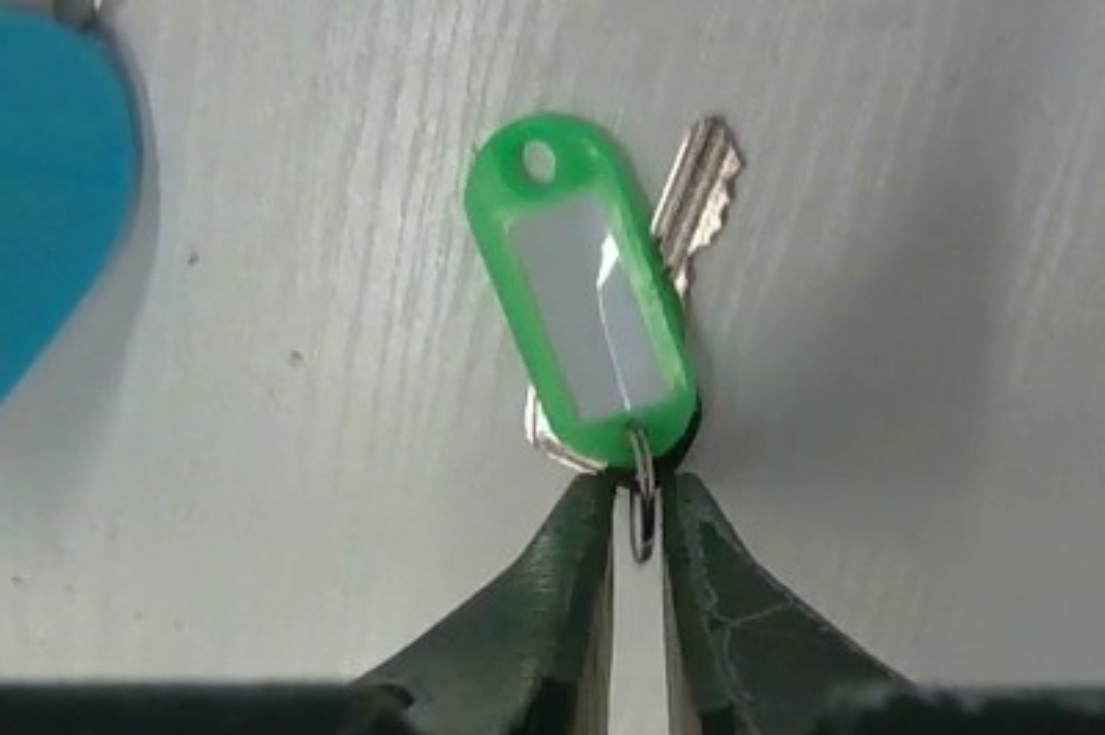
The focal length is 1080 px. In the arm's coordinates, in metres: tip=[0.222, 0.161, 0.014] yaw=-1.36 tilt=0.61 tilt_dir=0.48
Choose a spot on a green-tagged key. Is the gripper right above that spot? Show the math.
Green-tagged key: at (587, 291)
Spot straight below the gripper: (640, 489)
Gap right in the image ≈ -0.007 m
Gap up in the image ≈ 0.027 m
Image right, in the arm's axes = (cos(yaw), sin(yaw)) = (cos(-1.36), sin(-1.36)) = (0.209, -0.978)
Image up, in the arm's axes = (-sin(yaw), cos(yaw)) = (0.978, 0.209)
Move = gap right · image right + gap up · image up = -0.007 · (0.209, -0.978) + 0.027 · (0.978, 0.209) = (0.025, 0.012) m
Goal = tip + move = (0.222, 0.161) + (0.025, 0.012) = (0.247, 0.173) m
Length of the move = √(0.025² + 0.012²) = 0.028 m
Lined up (within 0.02 m)? 0.028 ≥ 0.02, so no
